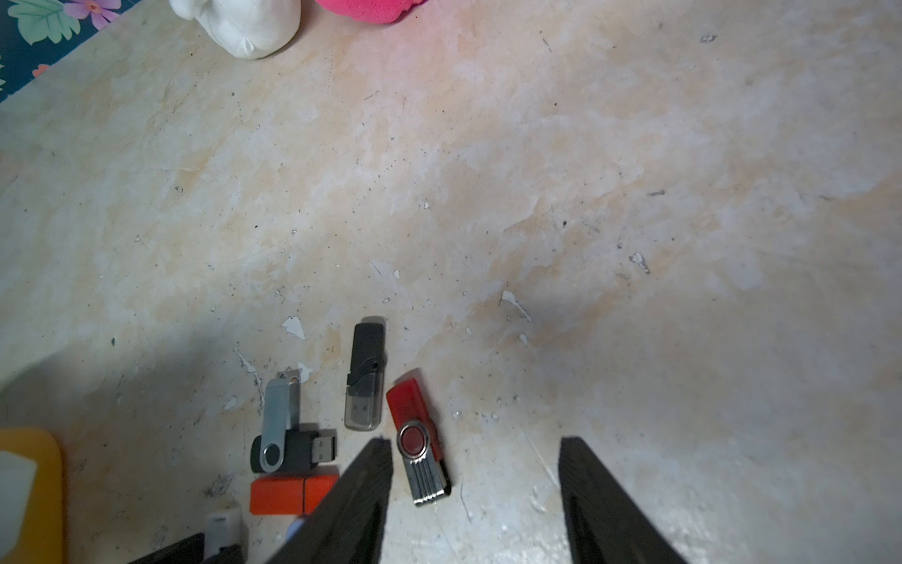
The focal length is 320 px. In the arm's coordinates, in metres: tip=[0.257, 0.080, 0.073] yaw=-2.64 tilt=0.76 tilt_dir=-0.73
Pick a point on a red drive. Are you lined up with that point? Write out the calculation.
Red drive: at (418, 437)
Going straight down, the gripper lands at: (512, 420)
Gap right in the image ≈ -0.046 m
Gap up in the image ≈ -0.009 m
Image right, in the arm's axes = (cos(yaw), sin(yaw)) = (cos(-2.64), sin(-2.64)) = (-0.877, -0.481)
Image up, in the arm's axes = (-sin(yaw), cos(yaw)) = (0.481, -0.877)
Move = gap right × image right + gap up × image up = -0.046 × (-0.877, -0.481) + (-0.009) × (0.481, -0.877) = (0.036, 0.030) m
Target = tip + move = (0.257, 0.080) + (0.036, 0.030) = (0.293, 0.110) m
Distance to move = √(0.036² + 0.030²) = 0.047 m
Lined up (within 0.02 m)? 0.047 ≥ 0.02, so no
